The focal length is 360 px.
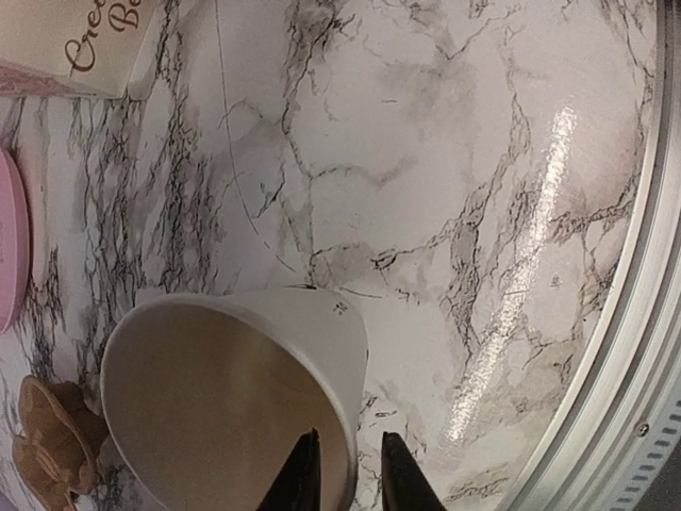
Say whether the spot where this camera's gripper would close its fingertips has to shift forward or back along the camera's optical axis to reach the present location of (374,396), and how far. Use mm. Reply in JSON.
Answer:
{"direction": "forward", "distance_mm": 102}

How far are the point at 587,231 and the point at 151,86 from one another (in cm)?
28.3

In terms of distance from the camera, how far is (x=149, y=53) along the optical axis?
7.74 inches

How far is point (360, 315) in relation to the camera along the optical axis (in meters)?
0.191

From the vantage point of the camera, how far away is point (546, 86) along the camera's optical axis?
15.8 centimetres

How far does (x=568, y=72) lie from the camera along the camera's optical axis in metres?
0.154

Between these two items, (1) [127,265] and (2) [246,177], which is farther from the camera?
(1) [127,265]

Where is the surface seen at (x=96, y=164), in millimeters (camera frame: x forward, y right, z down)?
(213, -185, -72)

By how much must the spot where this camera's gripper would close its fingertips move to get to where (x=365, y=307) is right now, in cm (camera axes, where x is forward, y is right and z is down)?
(9.7, 0.9, -3.0)

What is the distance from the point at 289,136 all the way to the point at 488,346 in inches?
6.16

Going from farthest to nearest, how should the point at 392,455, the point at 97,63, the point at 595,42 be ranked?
1. the point at 97,63
2. the point at 595,42
3. the point at 392,455

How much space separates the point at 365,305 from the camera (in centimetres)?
19.0

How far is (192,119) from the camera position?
0.196m

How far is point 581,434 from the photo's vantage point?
0.177 meters

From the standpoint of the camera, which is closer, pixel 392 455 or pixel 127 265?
pixel 392 455

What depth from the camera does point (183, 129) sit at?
19.7 centimetres

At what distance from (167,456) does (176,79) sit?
0.214m

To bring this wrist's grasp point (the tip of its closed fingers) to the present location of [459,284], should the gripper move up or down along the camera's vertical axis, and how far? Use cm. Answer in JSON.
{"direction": "up", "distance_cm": 4.2}

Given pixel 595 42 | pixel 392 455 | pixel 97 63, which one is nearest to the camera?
pixel 392 455

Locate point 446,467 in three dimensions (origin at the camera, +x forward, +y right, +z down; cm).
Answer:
(19.2, 6.1, 12.7)

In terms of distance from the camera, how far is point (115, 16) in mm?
162

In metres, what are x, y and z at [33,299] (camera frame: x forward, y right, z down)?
(0.245, -0.292, 0.034)

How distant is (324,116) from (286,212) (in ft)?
0.183

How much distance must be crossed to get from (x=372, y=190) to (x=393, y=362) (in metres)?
0.093

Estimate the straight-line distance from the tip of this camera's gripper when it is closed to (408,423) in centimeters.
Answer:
11.3

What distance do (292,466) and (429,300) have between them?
12.6 cm

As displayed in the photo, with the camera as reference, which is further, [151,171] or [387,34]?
[151,171]
